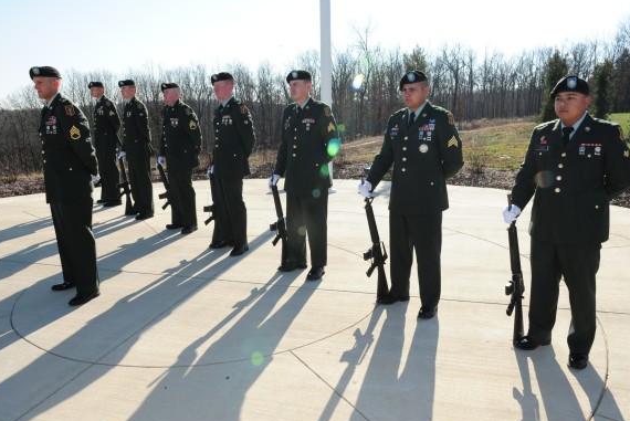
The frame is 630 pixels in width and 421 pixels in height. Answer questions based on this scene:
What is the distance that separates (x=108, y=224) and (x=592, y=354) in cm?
680

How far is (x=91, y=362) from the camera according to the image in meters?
3.39

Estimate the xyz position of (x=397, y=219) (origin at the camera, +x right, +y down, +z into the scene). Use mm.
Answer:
(689, 74, 4118)

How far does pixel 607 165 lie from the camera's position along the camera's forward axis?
3.02 meters

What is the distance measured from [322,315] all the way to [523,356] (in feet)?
5.13

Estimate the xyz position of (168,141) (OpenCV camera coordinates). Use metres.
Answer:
(-2.08, -0.97, 6.97)

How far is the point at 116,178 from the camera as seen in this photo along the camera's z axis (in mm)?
9195

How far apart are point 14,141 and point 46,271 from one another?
54977 millimetres

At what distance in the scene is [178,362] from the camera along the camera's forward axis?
3.36m

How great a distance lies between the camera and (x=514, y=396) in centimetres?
288

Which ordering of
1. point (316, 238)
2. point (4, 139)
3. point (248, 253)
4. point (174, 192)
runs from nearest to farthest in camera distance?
point (316, 238)
point (248, 253)
point (174, 192)
point (4, 139)

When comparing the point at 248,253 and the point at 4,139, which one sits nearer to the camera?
the point at 248,253

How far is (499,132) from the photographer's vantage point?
32.9 meters

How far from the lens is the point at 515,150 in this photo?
18.2 meters

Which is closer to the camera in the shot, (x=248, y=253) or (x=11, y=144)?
(x=248, y=253)

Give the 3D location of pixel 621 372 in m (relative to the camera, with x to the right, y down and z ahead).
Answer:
(1.94, 1.03, 3.12)

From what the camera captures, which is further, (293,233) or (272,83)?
(272,83)

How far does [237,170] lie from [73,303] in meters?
2.36

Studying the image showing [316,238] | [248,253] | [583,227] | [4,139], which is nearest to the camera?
[583,227]

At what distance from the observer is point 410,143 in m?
3.96

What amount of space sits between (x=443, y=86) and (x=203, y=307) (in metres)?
66.9

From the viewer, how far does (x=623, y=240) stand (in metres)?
6.15

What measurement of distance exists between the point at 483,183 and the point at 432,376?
858 centimetres
